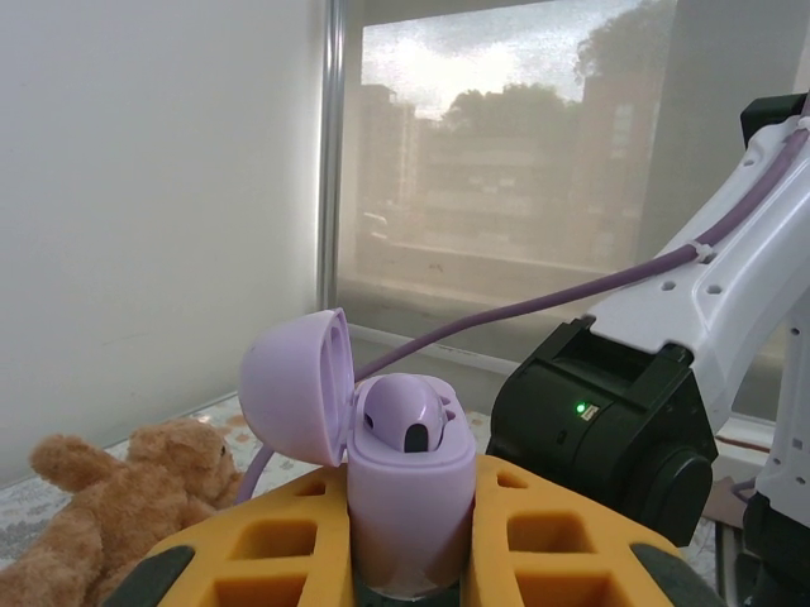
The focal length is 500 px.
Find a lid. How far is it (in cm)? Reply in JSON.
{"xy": [295, 386], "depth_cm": 7.3}
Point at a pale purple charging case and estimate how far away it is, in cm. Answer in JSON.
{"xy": [405, 500], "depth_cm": 6.8}
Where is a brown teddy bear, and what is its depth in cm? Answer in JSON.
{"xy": [120, 486], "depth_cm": 45.1}
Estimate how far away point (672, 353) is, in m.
0.202
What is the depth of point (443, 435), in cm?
7.6
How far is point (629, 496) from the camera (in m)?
0.183
